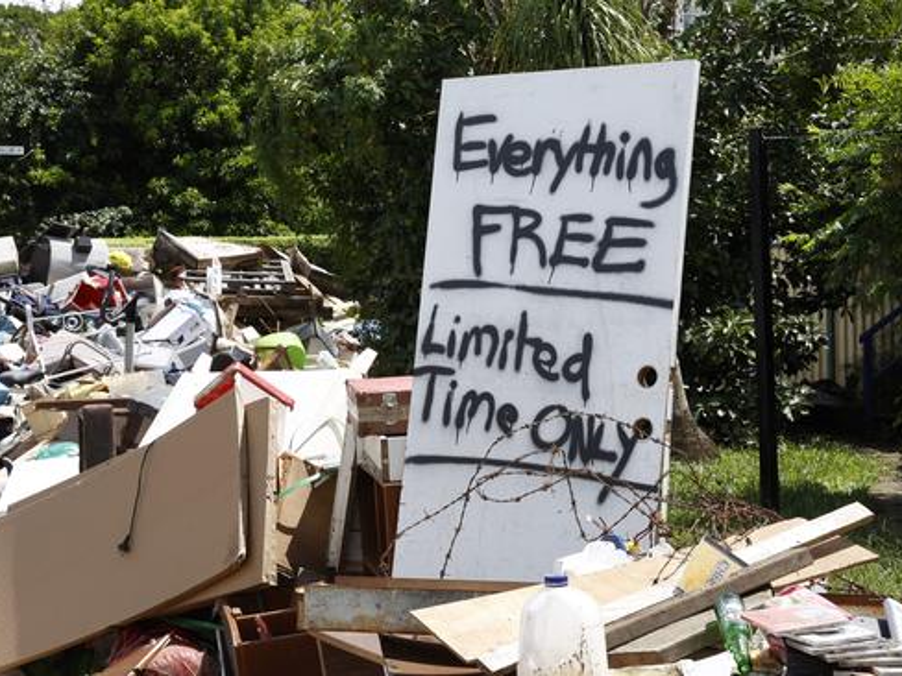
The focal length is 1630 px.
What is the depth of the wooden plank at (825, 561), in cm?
493.8
